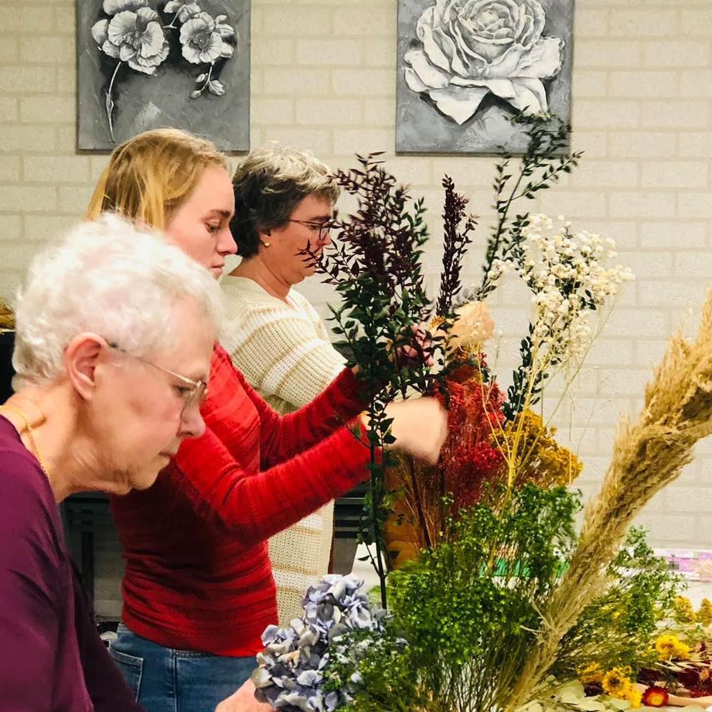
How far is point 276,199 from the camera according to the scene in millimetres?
2604

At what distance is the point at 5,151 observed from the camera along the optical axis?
15.3ft

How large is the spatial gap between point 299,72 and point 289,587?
2.74 meters

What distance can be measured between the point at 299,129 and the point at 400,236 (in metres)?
3.65

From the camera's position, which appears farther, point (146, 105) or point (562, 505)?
point (146, 105)

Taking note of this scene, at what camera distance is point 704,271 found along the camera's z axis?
453 cm

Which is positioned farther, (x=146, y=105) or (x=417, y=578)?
(x=146, y=105)

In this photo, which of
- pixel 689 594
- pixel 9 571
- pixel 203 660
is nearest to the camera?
pixel 9 571

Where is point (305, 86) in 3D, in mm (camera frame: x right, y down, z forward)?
(-205, -1098, 4553)

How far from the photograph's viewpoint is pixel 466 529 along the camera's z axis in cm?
108

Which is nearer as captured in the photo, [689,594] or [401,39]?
[689,594]

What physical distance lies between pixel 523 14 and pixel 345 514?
211 cm

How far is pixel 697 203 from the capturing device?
4.50 metres

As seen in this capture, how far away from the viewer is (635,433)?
948 millimetres

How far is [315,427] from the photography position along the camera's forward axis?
211 centimetres

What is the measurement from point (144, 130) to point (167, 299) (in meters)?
3.54

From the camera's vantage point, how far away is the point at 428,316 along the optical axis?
1.09 m

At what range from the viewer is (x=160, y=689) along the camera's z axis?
1.79 meters

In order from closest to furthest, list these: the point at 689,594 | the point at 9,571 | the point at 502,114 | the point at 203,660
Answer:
the point at 9,571, the point at 203,660, the point at 689,594, the point at 502,114

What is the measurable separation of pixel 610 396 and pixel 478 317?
134 inches

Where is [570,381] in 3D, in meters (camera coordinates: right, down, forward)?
(0.22, 0.03, 1.13)

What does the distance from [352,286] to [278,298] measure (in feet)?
4.95

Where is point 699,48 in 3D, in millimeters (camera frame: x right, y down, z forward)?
(1387, -1243, 4482)
